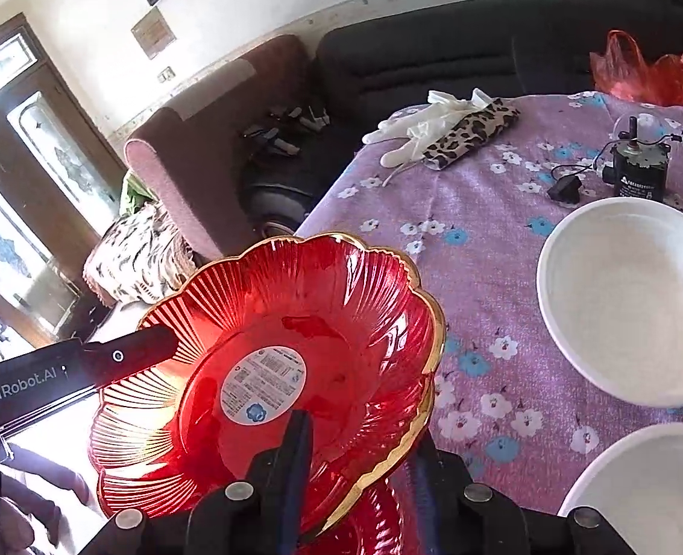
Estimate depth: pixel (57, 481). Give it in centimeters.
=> 126.7cm
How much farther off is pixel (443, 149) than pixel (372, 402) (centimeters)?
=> 30.2cm
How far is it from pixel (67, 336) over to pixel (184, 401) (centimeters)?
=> 291.1cm
